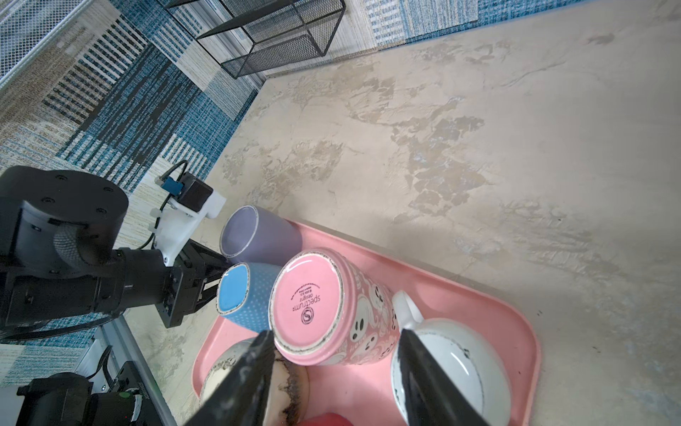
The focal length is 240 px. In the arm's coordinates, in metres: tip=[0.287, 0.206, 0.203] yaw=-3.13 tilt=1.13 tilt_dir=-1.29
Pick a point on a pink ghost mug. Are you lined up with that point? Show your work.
Pink ghost mug: pixel (332, 312)
Spot straight below the gripper: (430, 366)
Offset right in the image ≈ -0.041 m
Offset up in the image ≈ 0.029 m
Image right, in the arm's axes = (cos(yaw), sin(yaw)) = (cos(-3.13), sin(-3.13)) = (-1.000, -0.012)
Image up, in the arm's axes = (-sin(yaw), cos(yaw)) = (0.012, -1.000)
Move = offset right × image right + offset up × image up = -0.041 × (-1.000, -0.012) + 0.029 × (0.012, -1.000) = (0.041, -0.029) m
New position = tip + move = (0.287, 0.206) + (0.041, -0.029) = (0.328, 0.177) m
Length of the move = √(0.041² + (-0.029)²) = 0.050 m
Lined up (within 0.02 m)? 0.050 ≥ 0.02, so no
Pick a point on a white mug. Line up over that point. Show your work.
White mug: pixel (464, 355)
Spot straight below the gripper: (430, 366)
Offset right in the image ≈ 0.041 m
Offset up in the image ≈ 0.001 m
Image right, in the arm's axes = (cos(yaw), sin(yaw)) = (cos(-3.13), sin(-3.13)) = (-1.000, -0.012)
Image up, in the arm's axes = (-sin(yaw), cos(yaw)) = (0.012, -1.000)
Move = offset right × image right + offset up × image up = 0.041 × (-1.000, -0.012) + 0.001 × (0.012, -1.000) = (-0.041, -0.001) m
New position = tip + move = (0.287, 0.206) + (-0.041, -0.001) = (0.246, 0.205) m
Length of the move = √((-0.041)² + (-0.001)²) = 0.041 m
Lined up to begin with (within 0.02 m)? 0.041 ≥ 0.02, so no
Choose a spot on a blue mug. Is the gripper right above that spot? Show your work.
Blue mug: pixel (247, 281)
Spot straight below the gripper: (430, 366)
Offset right in the image ≈ -0.149 m
Offset up in the image ≈ 0.073 m
Image right, in the arm's axes = (cos(yaw), sin(yaw)) = (cos(-3.13), sin(-3.13)) = (-1.000, -0.012)
Image up, in the arm's axes = (-sin(yaw), cos(yaw)) = (0.012, -1.000)
Move = offset right × image right + offset up × image up = -0.149 × (-1.000, -0.012) + 0.073 × (0.012, -1.000) = (0.150, -0.071) m
New position = tip + move = (0.287, 0.206) + (0.150, -0.071) = (0.437, 0.135) m
Length of the move = √(0.150² + (-0.071)²) = 0.166 m
Lined up (within 0.02 m)? 0.166 ≥ 0.02, so no
